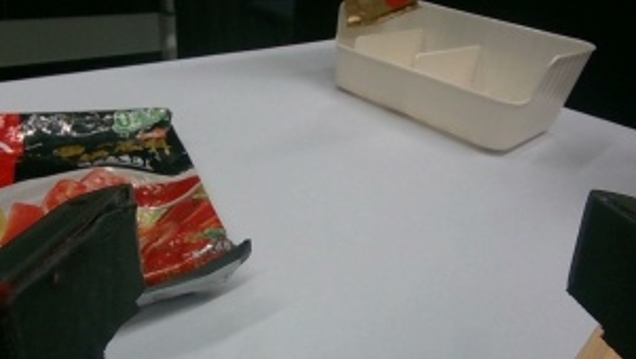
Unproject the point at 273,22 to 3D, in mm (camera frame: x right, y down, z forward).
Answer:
(-177, -624, 1827)

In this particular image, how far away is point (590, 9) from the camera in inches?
31.65

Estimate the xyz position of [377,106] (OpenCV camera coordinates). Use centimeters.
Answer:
(6.3, -7.8, 49.3)

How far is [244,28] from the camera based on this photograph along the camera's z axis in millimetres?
2591

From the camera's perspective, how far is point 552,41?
1.527 ft

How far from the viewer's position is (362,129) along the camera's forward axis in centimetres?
43.4

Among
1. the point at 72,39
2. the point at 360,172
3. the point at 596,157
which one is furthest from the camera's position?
the point at 72,39

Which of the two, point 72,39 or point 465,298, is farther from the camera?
point 72,39

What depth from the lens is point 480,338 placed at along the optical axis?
0.741 ft

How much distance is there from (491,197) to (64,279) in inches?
13.20

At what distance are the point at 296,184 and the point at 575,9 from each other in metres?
0.751

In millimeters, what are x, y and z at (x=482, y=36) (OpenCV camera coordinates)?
(183, -159, 514)

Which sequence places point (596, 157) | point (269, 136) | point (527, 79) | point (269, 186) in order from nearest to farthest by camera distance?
1. point (269, 186)
2. point (269, 136)
3. point (596, 157)
4. point (527, 79)

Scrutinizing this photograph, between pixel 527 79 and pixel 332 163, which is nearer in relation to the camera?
pixel 332 163

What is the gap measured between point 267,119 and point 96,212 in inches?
14.18

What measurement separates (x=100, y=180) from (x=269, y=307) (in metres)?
0.116

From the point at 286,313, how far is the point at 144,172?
4.73 inches

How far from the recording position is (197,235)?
0.728ft

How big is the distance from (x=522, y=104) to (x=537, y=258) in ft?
0.496

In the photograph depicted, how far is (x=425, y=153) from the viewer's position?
40.8 centimetres

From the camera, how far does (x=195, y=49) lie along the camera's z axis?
2.495 m

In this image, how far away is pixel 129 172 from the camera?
0.861 ft

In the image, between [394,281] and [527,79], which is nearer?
[394,281]
